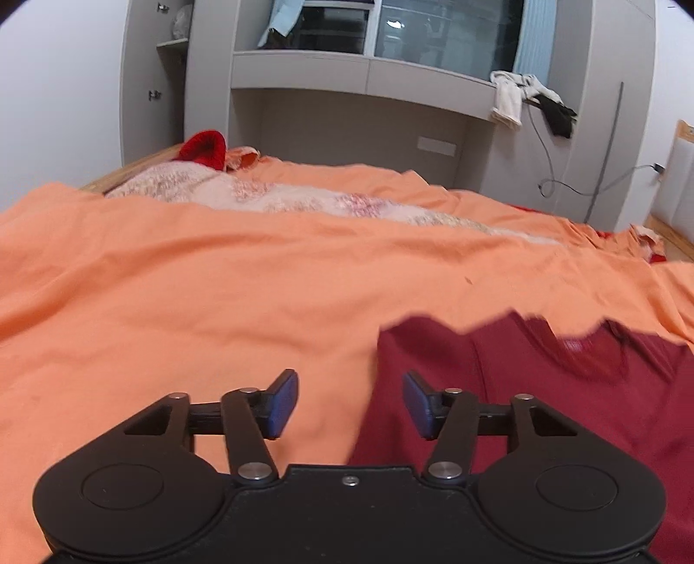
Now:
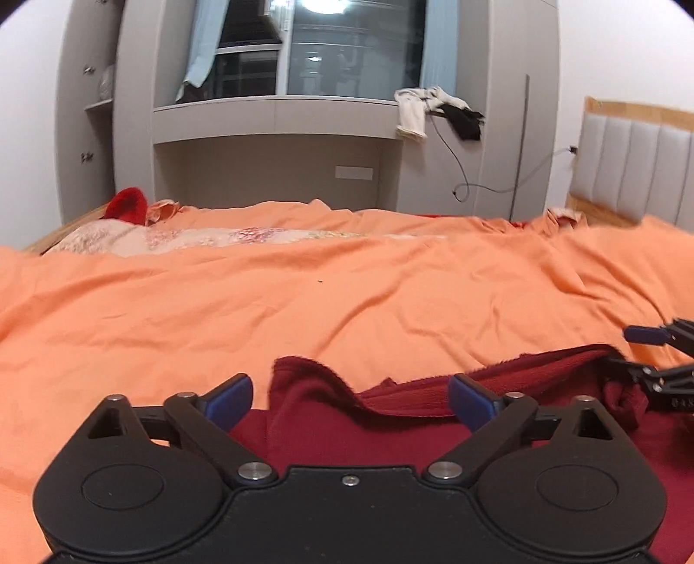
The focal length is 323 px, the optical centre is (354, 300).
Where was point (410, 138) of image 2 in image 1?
[505, 123]
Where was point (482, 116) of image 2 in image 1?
[575, 114]
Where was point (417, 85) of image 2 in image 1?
[511, 69]
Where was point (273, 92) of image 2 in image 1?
[361, 52]
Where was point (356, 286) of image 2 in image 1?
[514, 296]
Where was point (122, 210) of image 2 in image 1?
[197, 153]
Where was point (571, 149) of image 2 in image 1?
[656, 166]
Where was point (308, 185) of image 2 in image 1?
[388, 151]
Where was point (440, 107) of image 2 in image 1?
[536, 97]
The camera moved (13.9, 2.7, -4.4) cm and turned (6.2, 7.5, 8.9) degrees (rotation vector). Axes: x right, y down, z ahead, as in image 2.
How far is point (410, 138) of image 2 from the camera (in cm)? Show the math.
Same point in image 1: (505, 123)
Lens distortion: too large to triangulate
Depth by eye ≈ 153.2 cm
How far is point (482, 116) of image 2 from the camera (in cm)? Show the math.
Same point in image 1: (575, 114)
Lens distortion: too large to triangulate
Depth by eye ≈ 154.1 cm
